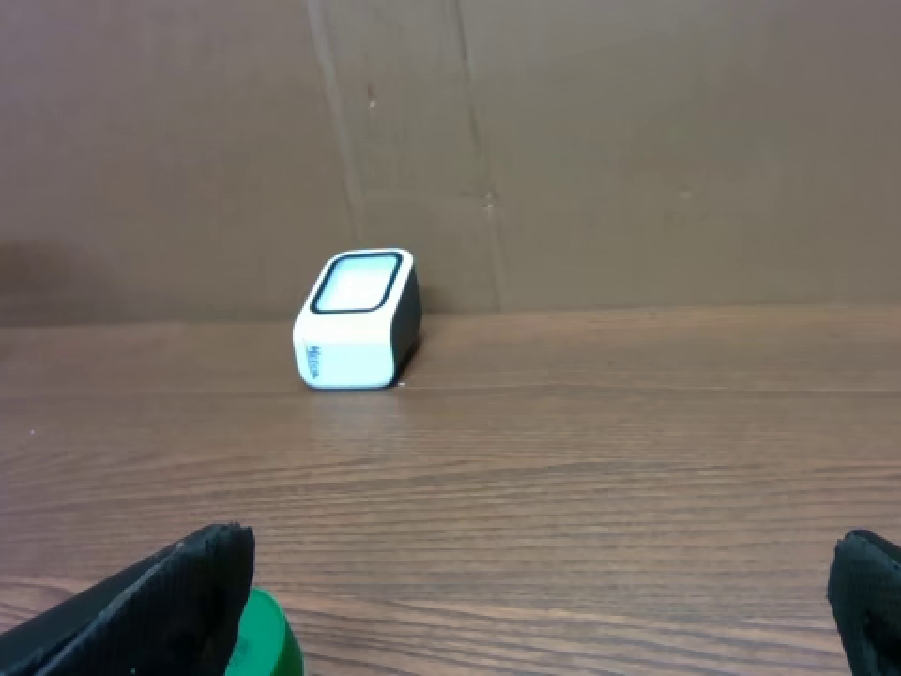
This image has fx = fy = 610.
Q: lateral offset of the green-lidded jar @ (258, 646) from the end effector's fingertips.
3.8 in to the left
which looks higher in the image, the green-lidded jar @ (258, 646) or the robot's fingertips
the robot's fingertips
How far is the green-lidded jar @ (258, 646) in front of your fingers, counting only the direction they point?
2.7 in
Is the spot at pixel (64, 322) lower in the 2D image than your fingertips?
no
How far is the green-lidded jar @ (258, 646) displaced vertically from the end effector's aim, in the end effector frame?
4.3 in down
